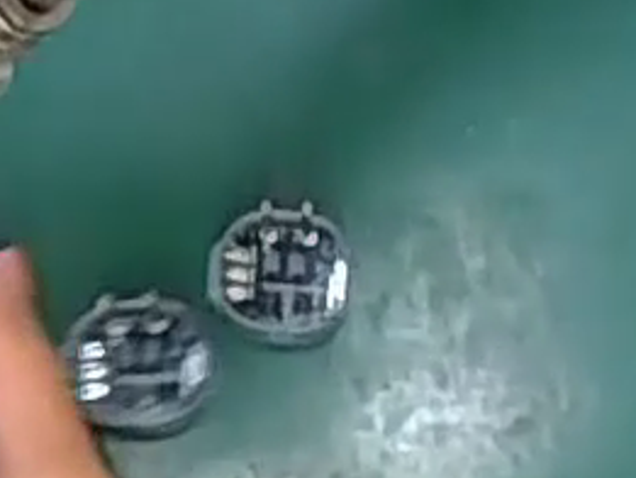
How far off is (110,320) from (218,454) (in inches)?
1.34

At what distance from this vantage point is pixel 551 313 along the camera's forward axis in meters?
0.326

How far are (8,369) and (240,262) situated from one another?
0.052 m

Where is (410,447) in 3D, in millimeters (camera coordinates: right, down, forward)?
(19, 42, 319)

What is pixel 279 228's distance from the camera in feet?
1.058

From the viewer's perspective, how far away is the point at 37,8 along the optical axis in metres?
0.215

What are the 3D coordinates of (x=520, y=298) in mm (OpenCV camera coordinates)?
(42, 12, 327)

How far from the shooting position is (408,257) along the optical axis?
0.329m

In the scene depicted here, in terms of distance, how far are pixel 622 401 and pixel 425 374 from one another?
0.041 metres

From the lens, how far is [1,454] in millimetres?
285

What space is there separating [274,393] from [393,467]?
0.028m

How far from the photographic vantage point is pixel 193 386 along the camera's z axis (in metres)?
0.318

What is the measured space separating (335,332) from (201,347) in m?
0.027

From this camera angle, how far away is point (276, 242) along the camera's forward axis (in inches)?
12.68

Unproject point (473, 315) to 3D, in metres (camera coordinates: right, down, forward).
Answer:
(0.032, 0.016, 0.326)

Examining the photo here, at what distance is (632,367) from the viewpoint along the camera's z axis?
32.4cm

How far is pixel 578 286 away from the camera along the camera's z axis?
329mm
